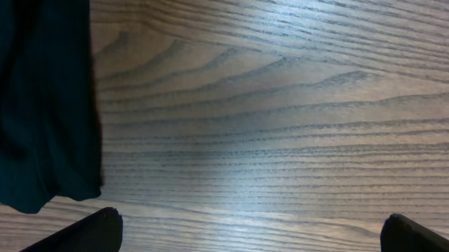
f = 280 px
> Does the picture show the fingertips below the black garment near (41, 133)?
Yes.
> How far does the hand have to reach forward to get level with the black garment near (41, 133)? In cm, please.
6.2 centimetres.
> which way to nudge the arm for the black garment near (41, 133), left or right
Left.
